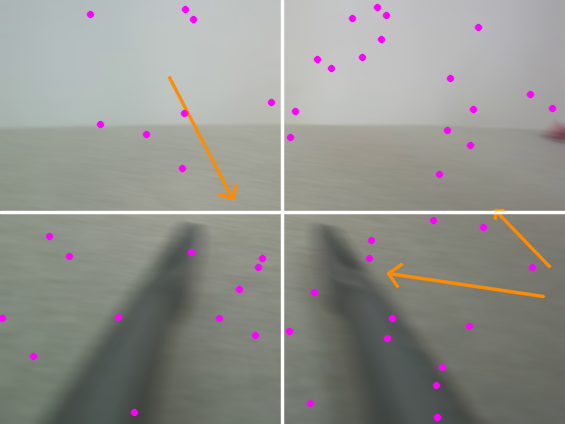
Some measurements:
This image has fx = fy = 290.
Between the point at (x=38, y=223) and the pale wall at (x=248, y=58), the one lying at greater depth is the pale wall at (x=248, y=58).
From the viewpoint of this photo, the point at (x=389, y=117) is 0.56 meters away.
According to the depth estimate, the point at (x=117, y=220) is 0.11 meters from the camera.
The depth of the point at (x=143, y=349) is 0.06 meters.
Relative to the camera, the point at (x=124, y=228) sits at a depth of 0.11 meters.
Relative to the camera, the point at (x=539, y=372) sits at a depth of 0.09 meters.
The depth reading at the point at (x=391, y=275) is 0.11 meters.
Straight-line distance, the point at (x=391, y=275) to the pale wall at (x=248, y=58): 0.40 meters.
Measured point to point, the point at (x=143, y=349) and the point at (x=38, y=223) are 0.09 meters apart.
